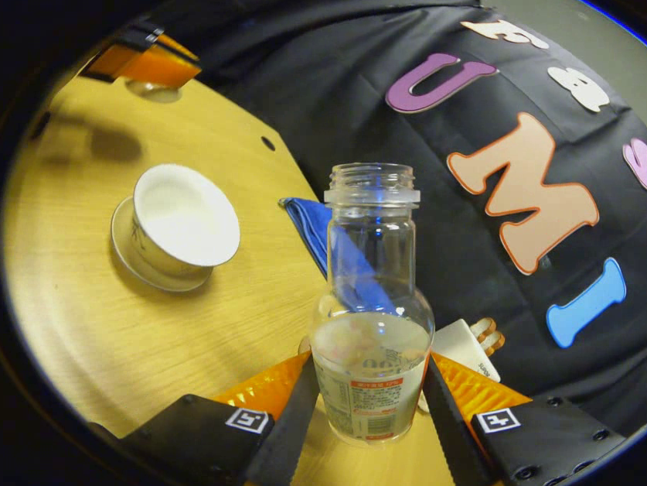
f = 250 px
- please estimate depth for the point at (304, 178)
(in inches) Digits only.
= 28.2
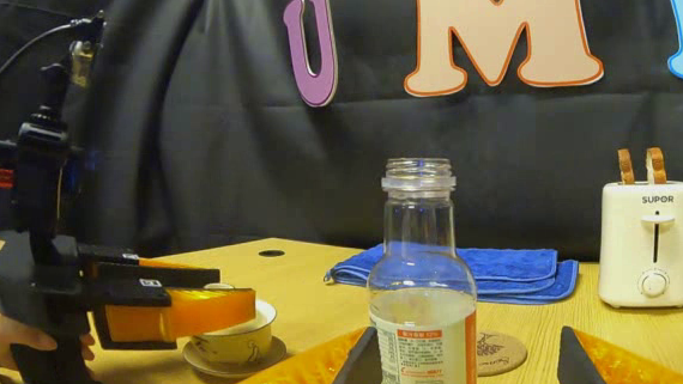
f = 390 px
- please estimate depth for the point at (502, 347)
(in inches) Digits only.
= 12.2
